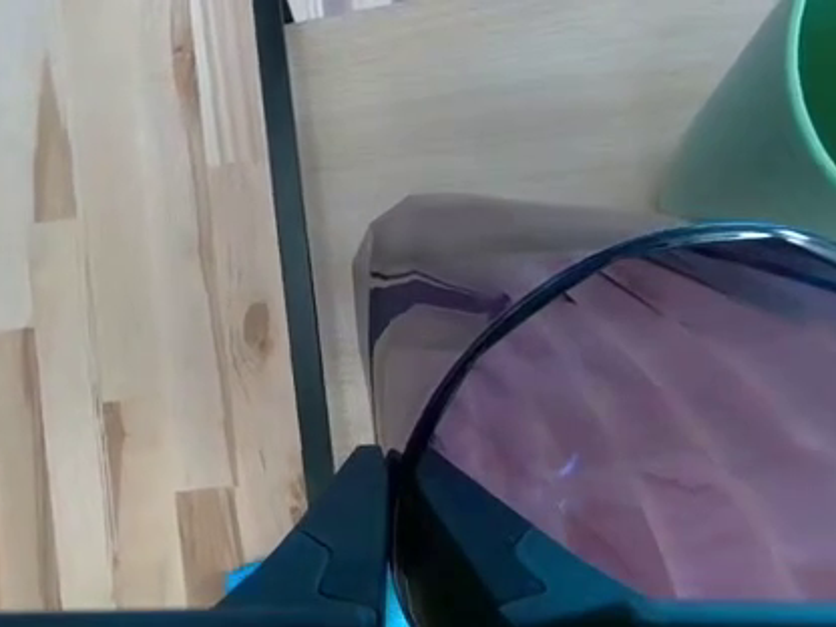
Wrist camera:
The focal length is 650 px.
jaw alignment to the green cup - 0.088 meters to the right, 0.046 meters up
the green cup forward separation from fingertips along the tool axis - 0.042 meters
